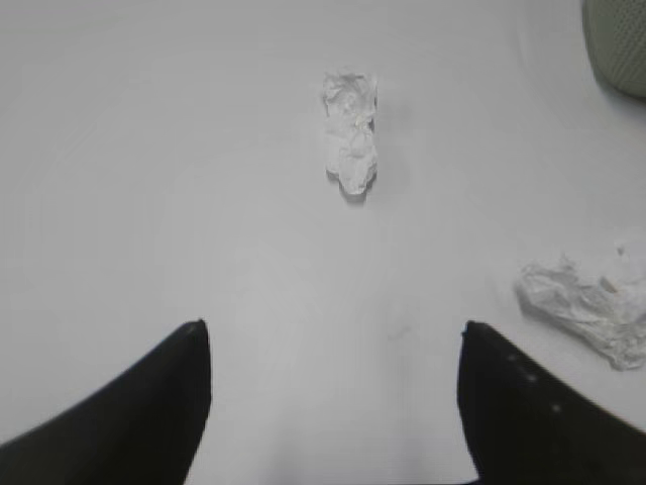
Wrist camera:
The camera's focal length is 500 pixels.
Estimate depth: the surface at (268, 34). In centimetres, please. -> 41.5cm
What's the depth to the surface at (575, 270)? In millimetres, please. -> 293mm
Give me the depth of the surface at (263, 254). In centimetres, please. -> 33.1cm
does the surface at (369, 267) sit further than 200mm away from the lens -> yes
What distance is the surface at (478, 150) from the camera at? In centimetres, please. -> 37.2cm
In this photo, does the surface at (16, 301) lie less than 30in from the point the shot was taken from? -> yes
